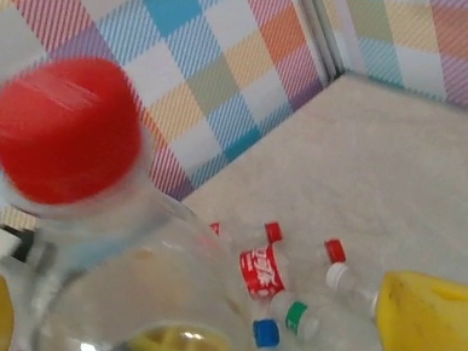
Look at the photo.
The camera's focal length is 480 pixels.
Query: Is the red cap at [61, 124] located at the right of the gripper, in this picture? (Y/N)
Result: N
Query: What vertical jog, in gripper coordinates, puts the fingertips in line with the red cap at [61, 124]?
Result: up 1.3 inches
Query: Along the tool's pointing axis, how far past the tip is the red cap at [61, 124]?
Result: approximately 0.4 inches
